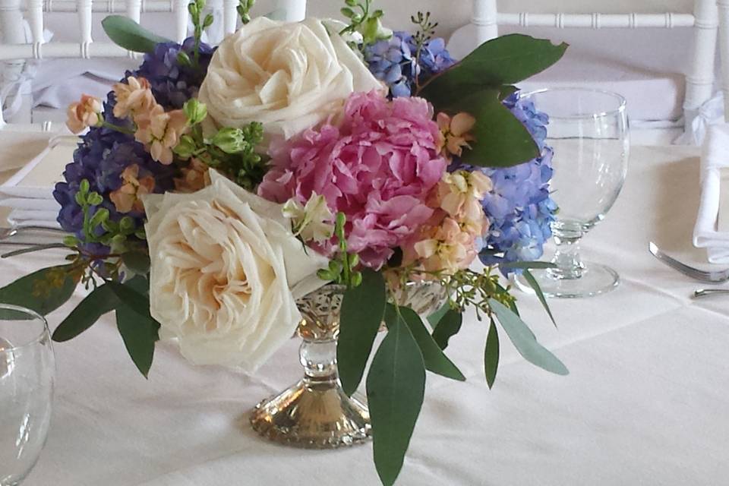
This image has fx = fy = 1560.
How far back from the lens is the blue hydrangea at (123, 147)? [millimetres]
964 millimetres
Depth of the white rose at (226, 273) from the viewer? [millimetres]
899 millimetres
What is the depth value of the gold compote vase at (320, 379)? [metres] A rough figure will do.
1.08 metres
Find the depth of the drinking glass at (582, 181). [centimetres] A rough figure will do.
127 centimetres
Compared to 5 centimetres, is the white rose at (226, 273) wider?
Yep
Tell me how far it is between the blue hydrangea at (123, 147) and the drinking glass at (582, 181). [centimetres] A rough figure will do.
45 centimetres
